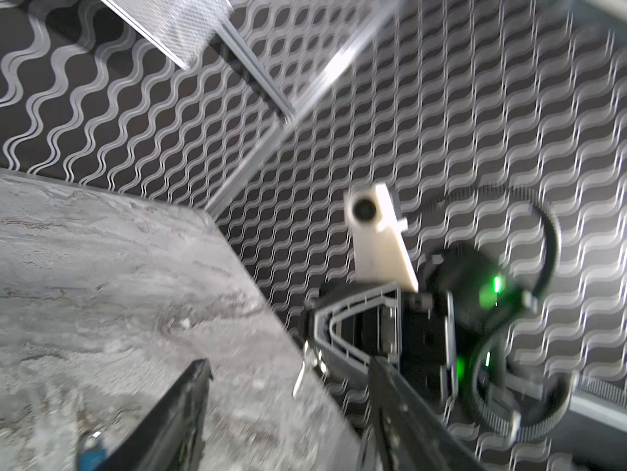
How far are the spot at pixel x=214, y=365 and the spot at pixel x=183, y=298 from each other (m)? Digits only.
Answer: 0.130
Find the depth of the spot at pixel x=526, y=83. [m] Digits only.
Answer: 0.596
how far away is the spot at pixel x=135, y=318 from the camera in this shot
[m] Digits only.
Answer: 0.387
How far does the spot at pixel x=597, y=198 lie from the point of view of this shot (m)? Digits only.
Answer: 0.552
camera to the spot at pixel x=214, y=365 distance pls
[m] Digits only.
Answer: 0.456
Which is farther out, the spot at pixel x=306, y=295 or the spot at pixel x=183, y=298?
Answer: spot at pixel x=306, y=295
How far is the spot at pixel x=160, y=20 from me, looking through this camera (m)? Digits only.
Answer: 0.290
